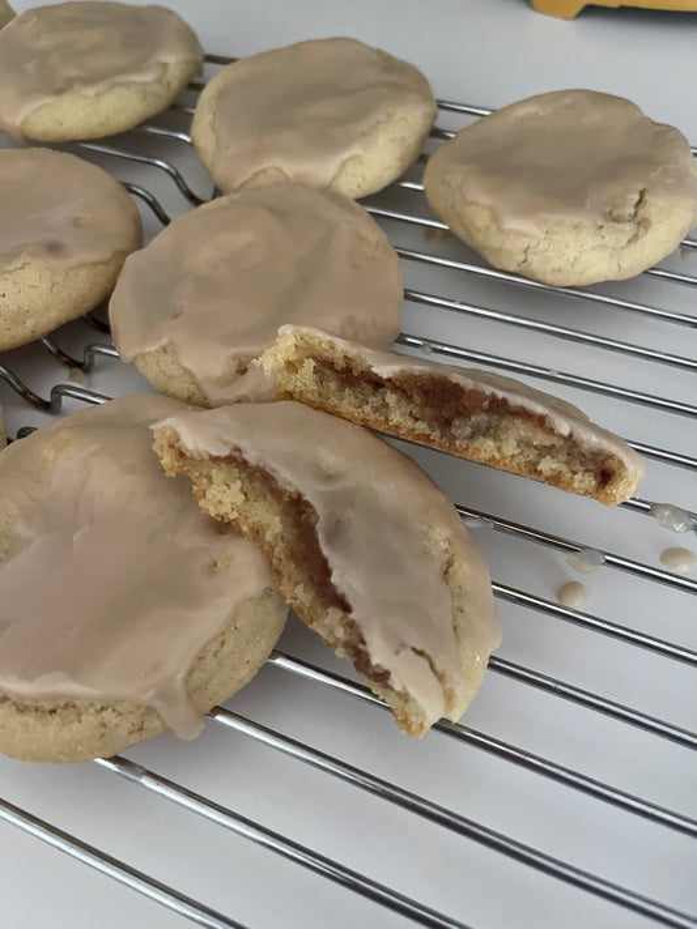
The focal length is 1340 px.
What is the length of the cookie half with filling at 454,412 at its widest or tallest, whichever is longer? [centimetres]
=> 7.5 centimetres
